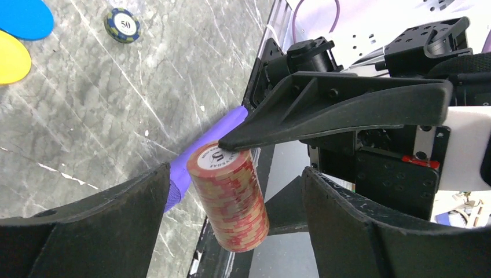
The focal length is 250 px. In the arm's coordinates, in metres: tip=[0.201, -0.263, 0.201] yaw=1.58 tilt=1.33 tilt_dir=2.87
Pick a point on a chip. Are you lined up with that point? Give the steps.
Chip: at (121, 23)
Going straight down, the gripper lands at: (234, 169)
Offset right in the image ~ -0.027 m
Offset up in the image ~ 0.197 m
Image right, in the arm's axes = (cos(yaw), sin(yaw)) = (cos(1.58), sin(1.58)) = (-0.009, 1.000)
Image up, in the arm's axes = (-sin(yaw), cos(yaw)) = (-1.000, -0.009)
Move = offset right * image right + offset up * image up = -0.027 * (-0.009, 1.000) + 0.197 * (-1.000, -0.009) = (-0.197, -0.029) m
Goal = tip + move = (0.201, -0.263) + (-0.197, -0.029) = (0.004, -0.292) m
Distance to move = sqrt((-0.197)**2 + (-0.029)**2) = 0.199 m
Lined up (within 0.02 m)? 0.199 >= 0.02, so no
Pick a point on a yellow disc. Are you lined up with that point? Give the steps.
Yellow disc: at (14, 54)
Going straight down, the gripper lands at: (234, 169)
Offset right in the image ~ -0.106 m
Offset up in the image ~ 0.113 m
Image right, in the arm's axes = (cos(yaw), sin(yaw)) = (cos(1.58), sin(1.58)) = (-0.009, 1.000)
Image up, in the arm's axes = (-sin(yaw), cos(yaw)) = (-1.000, -0.009)
Move = offset right * image right + offset up * image up = -0.106 * (-0.009, 1.000) + 0.113 * (-1.000, -0.009) = (-0.112, -0.107) m
Goal = tip + move = (0.201, -0.263) + (-0.112, -0.107) = (0.089, -0.370) m
Distance to move = sqrt((-0.112)**2 + (-0.107)**2) = 0.155 m
Lined up (within 0.02 m)? 0.155 >= 0.02, so no
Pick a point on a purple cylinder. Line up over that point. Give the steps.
Purple cylinder: at (176, 194)
Going straight down, the gripper lands at: (234, 169)
Offset right in the image ~ 0.056 m (measured parallel to the ground, though from here the point appears left of the landing spot)
Offset up in the image ~ -0.001 m
Image right, in the arm's axes = (cos(yaw), sin(yaw)) = (cos(1.58), sin(1.58)) = (-0.009, 1.000)
Image up, in the arm's axes = (-sin(yaw), cos(yaw)) = (-1.000, -0.009)
Move = offset right * image right + offset up * image up = 0.056 * (-0.009, 1.000) + (-0.001) * (-1.000, -0.009) = (0.000, 0.056) m
Goal = tip + move = (0.201, -0.263) + (0.000, 0.056) = (0.201, -0.207) m
Distance to move = sqrt(0.000**2 + 0.056**2) = 0.056 m
Lined up to begin with (within 0.02 m)? 0.056 >= 0.02, so no
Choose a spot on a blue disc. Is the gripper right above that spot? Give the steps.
Blue disc: at (26, 15)
Going straight down, the gripper lands at: (234, 169)
Offset right in the image ~ -0.107 m
Offset up in the image ~ 0.155 m
Image right, in the arm's axes = (cos(yaw), sin(yaw)) = (cos(1.58), sin(1.58)) = (-0.009, 1.000)
Image up, in the arm's axes = (-sin(yaw), cos(yaw)) = (-1.000, -0.009)
Move = offset right * image right + offset up * image up = -0.107 * (-0.009, 1.000) + 0.155 * (-1.000, -0.009) = (-0.154, -0.108) m
Goal = tip + move = (0.201, -0.263) + (-0.154, -0.108) = (0.047, -0.371) m
Distance to move = sqrt((-0.154)**2 + (-0.108)**2) = 0.188 m
Lined up (within 0.02 m)? 0.188 >= 0.02, so no
